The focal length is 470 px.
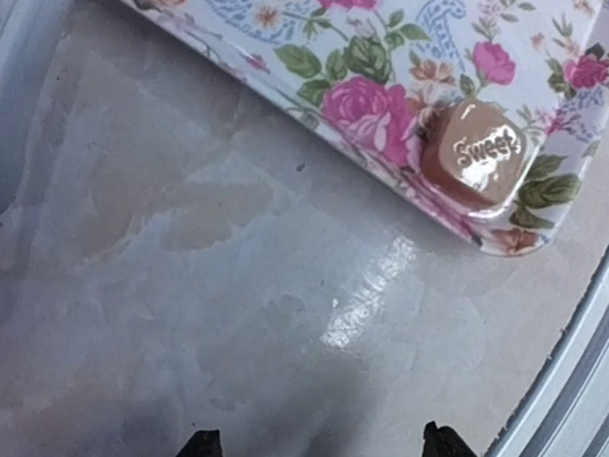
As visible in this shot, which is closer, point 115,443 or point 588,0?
point 115,443

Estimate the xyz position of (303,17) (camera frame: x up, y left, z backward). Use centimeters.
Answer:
(5.7, 0.1, -11.7)

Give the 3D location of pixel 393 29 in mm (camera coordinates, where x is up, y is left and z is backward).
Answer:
(56, -25, -122)

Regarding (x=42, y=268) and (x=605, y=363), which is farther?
(x=605, y=363)

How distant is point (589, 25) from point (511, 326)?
113mm

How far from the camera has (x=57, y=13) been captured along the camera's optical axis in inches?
3.25

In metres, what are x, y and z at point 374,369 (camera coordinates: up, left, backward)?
(-0.038, -0.019, -0.122)

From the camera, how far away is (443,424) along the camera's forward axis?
0.412 ft

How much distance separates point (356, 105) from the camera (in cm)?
12.0

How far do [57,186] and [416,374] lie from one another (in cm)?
10.9

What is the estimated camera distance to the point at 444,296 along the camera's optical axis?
0.13 metres

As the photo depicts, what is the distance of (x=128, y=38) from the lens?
11.2 cm

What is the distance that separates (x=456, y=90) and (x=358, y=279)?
0.200ft

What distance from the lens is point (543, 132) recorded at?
0.13 metres

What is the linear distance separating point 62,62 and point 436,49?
0.343 ft

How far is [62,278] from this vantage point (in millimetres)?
108

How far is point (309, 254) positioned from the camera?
11.9 cm

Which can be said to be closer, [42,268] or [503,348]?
[42,268]

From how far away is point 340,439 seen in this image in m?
0.12

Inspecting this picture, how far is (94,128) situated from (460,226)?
96 millimetres

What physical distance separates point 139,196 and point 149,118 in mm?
20
